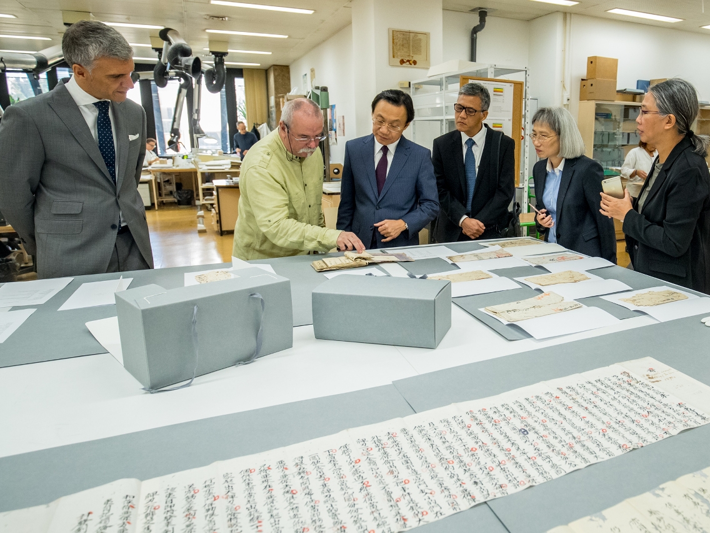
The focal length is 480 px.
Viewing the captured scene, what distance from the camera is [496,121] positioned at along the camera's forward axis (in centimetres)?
451

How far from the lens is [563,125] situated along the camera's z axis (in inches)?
89.2

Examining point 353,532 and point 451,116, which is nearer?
point 353,532

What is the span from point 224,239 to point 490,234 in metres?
4.33

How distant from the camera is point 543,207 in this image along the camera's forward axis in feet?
8.19

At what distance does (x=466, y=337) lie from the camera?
1.25m

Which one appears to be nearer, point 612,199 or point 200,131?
point 612,199

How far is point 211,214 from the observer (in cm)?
813

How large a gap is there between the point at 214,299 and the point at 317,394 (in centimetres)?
32

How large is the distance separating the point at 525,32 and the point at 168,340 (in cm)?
779

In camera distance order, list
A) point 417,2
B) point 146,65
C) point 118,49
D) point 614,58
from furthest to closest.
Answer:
point 146,65
point 614,58
point 417,2
point 118,49

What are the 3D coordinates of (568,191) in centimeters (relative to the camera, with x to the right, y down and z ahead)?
(100, -35, 226)

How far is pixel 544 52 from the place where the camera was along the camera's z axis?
6986 millimetres

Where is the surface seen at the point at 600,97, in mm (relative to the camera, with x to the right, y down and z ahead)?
(3457, -2376, 6783)

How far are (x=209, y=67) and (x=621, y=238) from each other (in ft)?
16.8

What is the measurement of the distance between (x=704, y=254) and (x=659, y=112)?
22.5 inches

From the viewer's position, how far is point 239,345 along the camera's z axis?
1134 millimetres

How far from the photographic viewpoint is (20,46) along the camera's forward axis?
8243 mm

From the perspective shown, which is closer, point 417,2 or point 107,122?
point 107,122

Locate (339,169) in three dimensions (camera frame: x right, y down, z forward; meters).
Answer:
(-0.21, -1.30, 6.36)

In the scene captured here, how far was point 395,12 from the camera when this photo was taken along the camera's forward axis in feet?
18.0

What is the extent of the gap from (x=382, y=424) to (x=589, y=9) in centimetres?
749

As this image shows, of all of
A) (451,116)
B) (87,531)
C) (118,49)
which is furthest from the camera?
(451,116)
